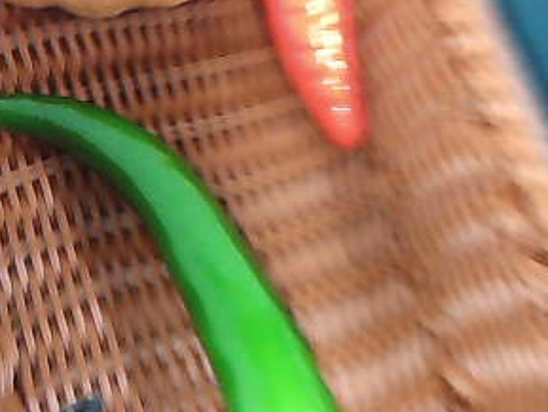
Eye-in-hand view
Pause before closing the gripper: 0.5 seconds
Please determine how far apart the spot at (97, 56) and the glossy green pepper at (198, 268) are. (Unit: cm) Round it. Tell me briefly. I'd say 9 cm.
Estimate depth: the glossy green pepper at (198, 268). (Unit: cm) Round it. Tell me briefly. The depth is 25 cm.
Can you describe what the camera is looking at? The view is a close-up of a brown woven surface, like the inside of a basket. A long, curved, shiny green pepper lies across it, and the tip of a red one pokes in from the top. Part of a tan object shows at the top left, and there is some blue in the top right corner.
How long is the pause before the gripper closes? 0.5 seconds
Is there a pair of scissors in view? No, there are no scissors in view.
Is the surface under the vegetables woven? Yes, it is.
